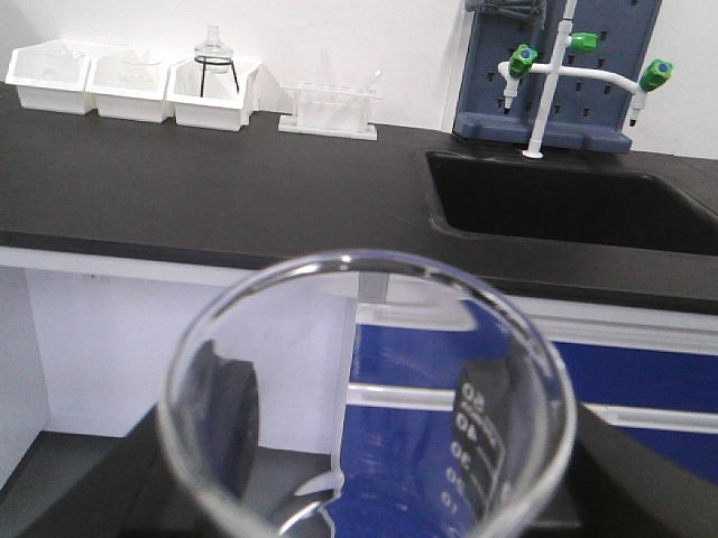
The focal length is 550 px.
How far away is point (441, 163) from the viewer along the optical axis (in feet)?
3.874

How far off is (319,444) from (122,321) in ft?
1.833

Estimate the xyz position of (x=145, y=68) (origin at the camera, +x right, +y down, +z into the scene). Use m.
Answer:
(-0.450, -0.385, 1.180)

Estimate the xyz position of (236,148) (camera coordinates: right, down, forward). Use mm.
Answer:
(-230, -193, 1046)

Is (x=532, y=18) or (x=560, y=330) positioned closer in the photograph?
(x=560, y=330)

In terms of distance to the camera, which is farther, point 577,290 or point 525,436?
point 577,290

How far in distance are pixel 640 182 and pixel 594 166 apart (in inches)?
3.82

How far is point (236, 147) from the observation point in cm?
105.3

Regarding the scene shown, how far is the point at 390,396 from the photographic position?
0.808m

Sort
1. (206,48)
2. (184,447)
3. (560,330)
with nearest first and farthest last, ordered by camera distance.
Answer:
(184,447), (560,330), (206,48)

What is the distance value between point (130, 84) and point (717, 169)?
4.361ft

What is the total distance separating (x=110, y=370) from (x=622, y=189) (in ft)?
3.861

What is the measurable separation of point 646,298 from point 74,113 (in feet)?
3.618

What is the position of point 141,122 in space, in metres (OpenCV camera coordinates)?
(-0.442, -0.262, 1.139)

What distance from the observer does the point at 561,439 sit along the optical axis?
0.086 metres

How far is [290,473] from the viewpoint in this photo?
134.7 cm

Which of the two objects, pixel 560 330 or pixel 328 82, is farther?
pixel 328 82

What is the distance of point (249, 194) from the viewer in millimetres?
853

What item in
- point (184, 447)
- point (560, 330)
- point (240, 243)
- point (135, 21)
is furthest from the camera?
point (135, 21)

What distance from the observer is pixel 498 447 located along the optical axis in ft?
0.322

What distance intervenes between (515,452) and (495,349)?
21 millimetres

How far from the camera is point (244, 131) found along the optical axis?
1.147 m

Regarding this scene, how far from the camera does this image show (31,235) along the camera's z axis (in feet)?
2.261
